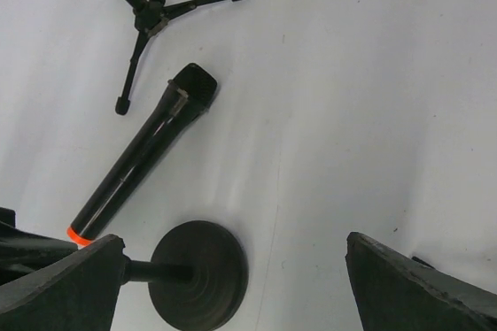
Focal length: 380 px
Distance the end effector must still advance to draw level with the stand @ column 153, row 13? A rough figure will do. Write numbers in words.

thirty-eight centimetres

What's the lateral misalignment of the stand @ column 153, row 13 relative to the jaws? A rough figure will do. Write numbers in words.

left: ten centimetres

How far are the fingers' ends from the black microphone? A rough figure will do. Write numbers in words.

twenty-eight centimetres

